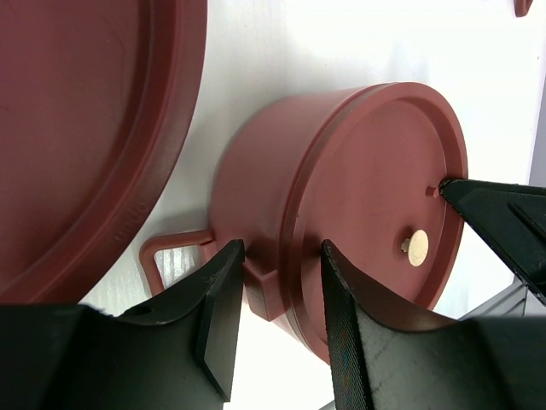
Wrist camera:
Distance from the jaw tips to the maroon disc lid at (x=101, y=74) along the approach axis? 3.8 cm
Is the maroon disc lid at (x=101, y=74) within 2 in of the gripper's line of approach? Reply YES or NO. NO
